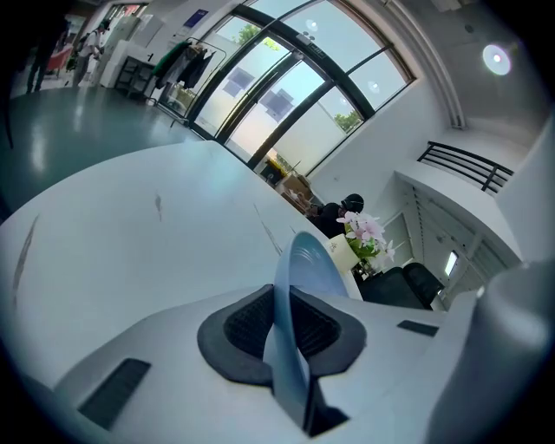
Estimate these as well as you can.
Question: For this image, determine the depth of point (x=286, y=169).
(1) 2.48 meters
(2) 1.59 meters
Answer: (1) 2.48 meters

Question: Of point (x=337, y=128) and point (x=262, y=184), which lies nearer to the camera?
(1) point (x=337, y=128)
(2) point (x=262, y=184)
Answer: (2) point (x=262, y=184)

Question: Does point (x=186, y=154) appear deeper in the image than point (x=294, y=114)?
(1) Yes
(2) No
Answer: (2) No

